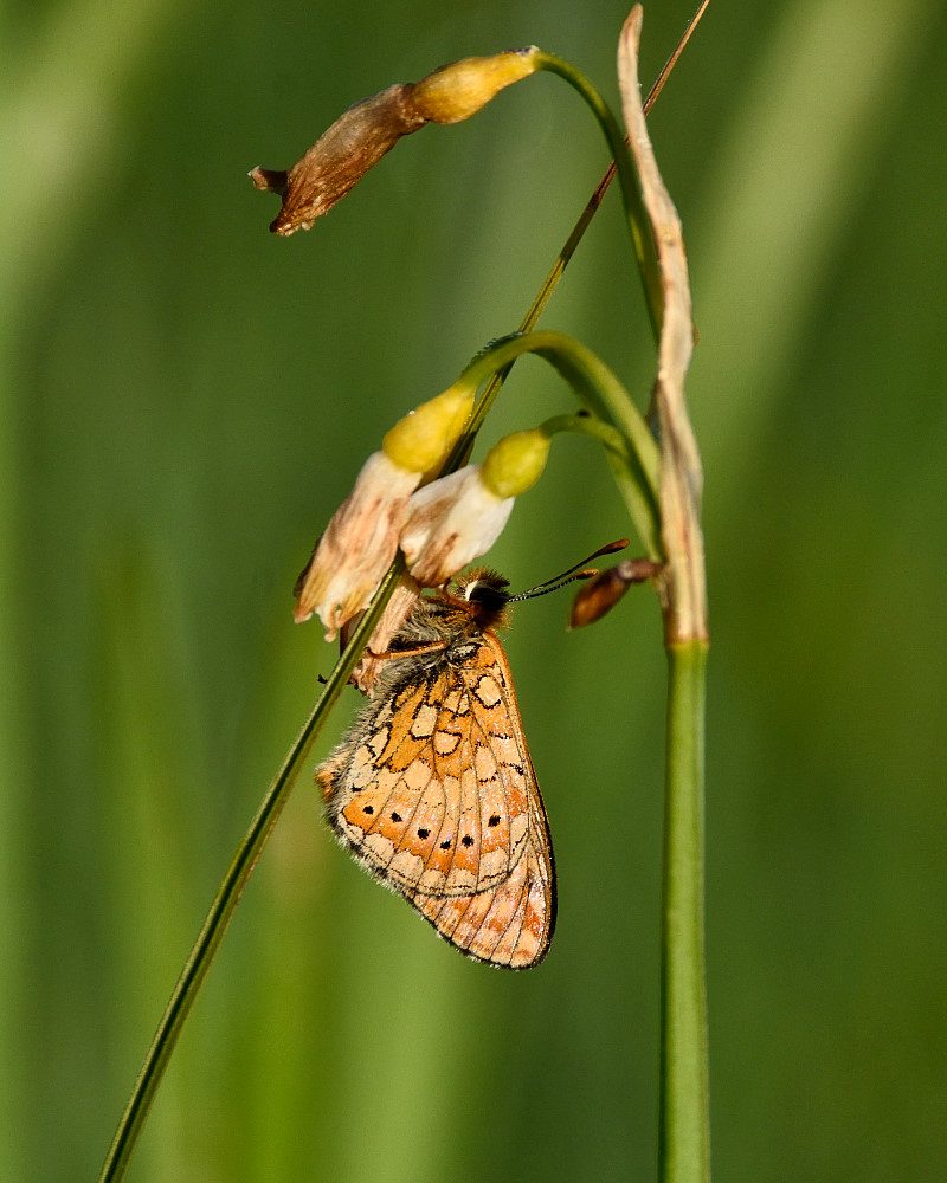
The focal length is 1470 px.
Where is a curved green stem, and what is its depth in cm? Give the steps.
Location: (625, 185)
Edges: (554, 55), (658, 338)
Size in pixels = √((658 − 554)² + (338 − 55)²) = 302 px
Physical size ≈ 1.8 cm
Distance from the camera = focal length × physical size ÷ size in pixels = 1470 × 1.8 ÷ 302 = 8.8 cm
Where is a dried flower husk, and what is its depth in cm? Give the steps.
Location: (385, 131)
Edges: (271, 224), (534, 46)
Size in pixels = √((534 − 271)² + (224 − 46)²) = 318 px
Physical size ≈ 2.0 cm
Distance from the camera = focal length × physical size ÷ size in pixels = 1470 × 2.0 ÷ 318 = 9.2 cm
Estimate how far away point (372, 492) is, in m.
0.090
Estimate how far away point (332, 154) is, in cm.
9.2
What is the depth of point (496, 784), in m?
0.138
